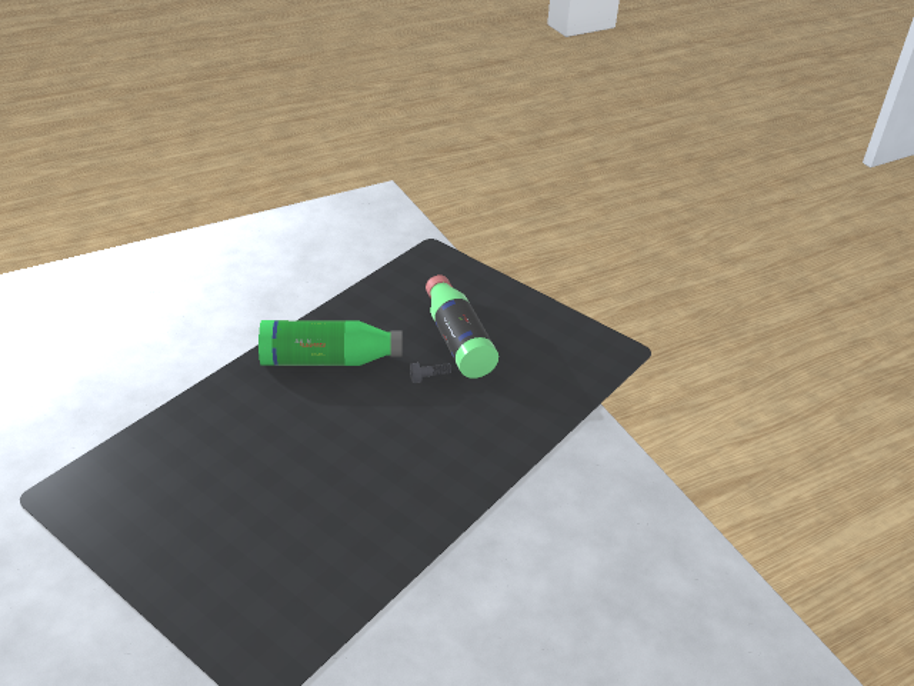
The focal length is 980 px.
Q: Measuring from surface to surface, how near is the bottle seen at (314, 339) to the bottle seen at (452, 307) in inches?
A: 1.9in.
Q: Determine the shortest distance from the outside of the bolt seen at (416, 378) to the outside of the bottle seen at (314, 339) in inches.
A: 0.6in.
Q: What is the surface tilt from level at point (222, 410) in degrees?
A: 0 deg.
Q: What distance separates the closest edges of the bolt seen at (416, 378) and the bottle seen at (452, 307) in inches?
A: 0.3in.
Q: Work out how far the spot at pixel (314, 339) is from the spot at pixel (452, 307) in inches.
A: 6.5in.
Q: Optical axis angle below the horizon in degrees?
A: 40 deg.
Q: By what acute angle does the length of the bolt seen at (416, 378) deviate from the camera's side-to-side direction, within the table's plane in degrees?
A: 15 deg.
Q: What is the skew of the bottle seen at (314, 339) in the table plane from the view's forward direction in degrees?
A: 85 deg.
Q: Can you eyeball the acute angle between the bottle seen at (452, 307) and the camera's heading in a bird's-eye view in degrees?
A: 21 deg.
